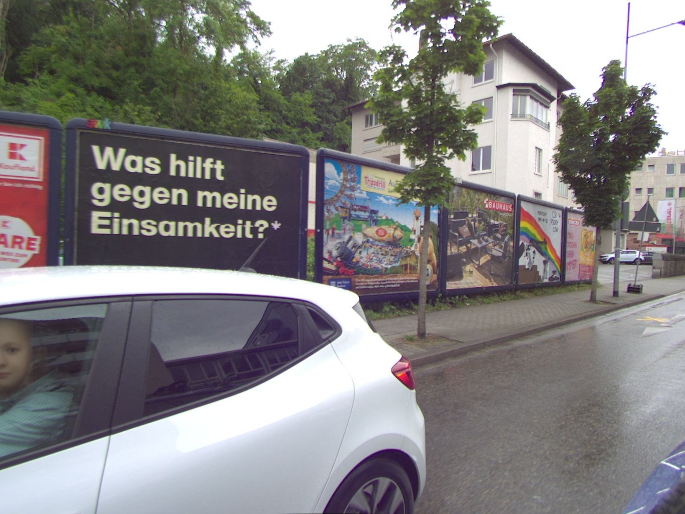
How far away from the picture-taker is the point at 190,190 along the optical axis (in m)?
6.99

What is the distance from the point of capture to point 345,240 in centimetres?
820

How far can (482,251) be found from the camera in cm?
1168

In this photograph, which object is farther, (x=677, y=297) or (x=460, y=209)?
(x=677, y=297)

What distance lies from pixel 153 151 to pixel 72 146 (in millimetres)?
1108

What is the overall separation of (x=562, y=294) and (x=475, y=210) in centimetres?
526

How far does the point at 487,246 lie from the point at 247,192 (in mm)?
7249

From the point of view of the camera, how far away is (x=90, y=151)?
21.0ft

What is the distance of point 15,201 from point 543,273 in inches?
565

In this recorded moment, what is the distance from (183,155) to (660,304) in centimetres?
1464

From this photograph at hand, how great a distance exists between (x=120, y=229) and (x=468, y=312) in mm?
7204

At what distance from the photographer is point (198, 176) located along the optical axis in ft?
23.2

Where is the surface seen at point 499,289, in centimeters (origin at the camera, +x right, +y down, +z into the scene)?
(459, 92, 1255)

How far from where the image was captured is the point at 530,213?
13.7m

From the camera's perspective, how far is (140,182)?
21.9ft

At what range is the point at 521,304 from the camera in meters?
11.3

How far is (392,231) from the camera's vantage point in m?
9.16

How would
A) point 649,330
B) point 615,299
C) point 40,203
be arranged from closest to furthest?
point 40,203, point 649,330, point 615,299

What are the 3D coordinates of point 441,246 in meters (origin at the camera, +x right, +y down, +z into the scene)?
(2.36, -0.24, 10.20)

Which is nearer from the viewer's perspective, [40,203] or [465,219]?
[40,203]

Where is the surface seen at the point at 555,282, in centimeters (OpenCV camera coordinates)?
(751, 86, 1513)

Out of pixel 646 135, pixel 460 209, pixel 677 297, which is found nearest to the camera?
pixel 460 209
